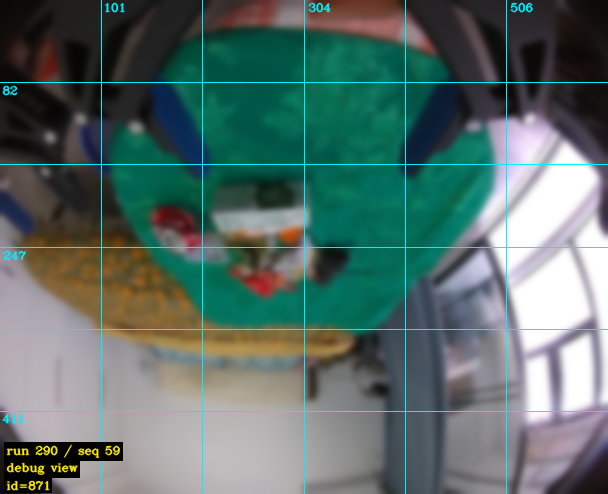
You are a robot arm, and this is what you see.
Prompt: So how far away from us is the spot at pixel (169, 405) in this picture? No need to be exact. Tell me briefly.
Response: The spot at pixel (169, 405) is at a depth of 1785mm.

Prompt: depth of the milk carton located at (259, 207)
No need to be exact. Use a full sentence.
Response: Looking through the camera, the milk carton located at (259, 207) is about 271mm away.

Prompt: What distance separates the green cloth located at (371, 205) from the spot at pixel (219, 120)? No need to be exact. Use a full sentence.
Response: The actual distance between the green cloth located at (371, 205) and the spot at pixel (219, 120) is close to 241mm.

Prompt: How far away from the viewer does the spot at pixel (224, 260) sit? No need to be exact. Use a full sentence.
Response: In this image, the depth of the spot at pixel (224, 260) is roughly 404mm.

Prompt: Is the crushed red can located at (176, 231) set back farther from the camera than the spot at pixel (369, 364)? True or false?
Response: false

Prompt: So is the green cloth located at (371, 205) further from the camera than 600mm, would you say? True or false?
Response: false

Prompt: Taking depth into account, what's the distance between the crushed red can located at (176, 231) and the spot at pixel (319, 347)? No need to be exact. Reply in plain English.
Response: Straight-line distance, the crushed red can located at (176, 231) to the spot at pixel (319, 347): 1130mm.

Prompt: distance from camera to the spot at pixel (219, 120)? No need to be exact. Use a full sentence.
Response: Judging by eye, the spot at pixel (219, 120) is 214mm from the camera.

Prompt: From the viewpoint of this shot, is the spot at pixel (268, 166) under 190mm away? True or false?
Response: false

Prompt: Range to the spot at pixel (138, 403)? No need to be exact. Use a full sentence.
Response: The distance between the lens and the spot at pixel (138, 403) is 1680mm.

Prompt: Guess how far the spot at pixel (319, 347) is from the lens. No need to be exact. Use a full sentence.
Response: Looking through the camera, the spot at pixel (319, 347) is about 1209mm away.

